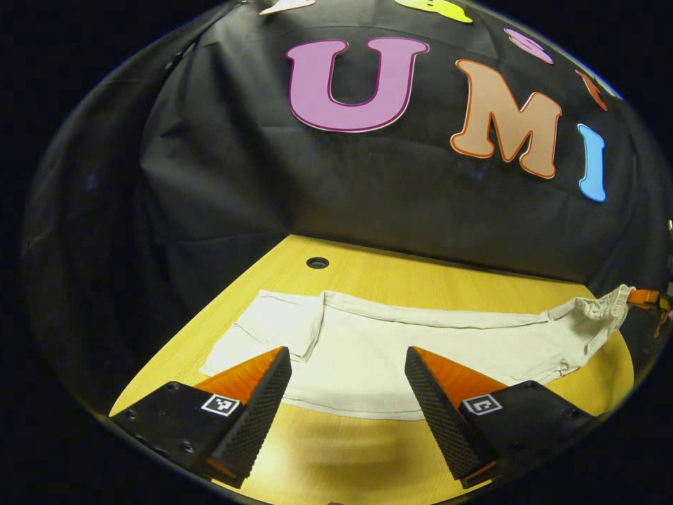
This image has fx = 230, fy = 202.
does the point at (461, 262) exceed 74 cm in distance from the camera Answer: no
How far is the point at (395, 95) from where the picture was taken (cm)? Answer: 34.3
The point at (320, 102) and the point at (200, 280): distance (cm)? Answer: 68.0
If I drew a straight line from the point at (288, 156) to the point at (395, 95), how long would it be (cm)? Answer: 29.7
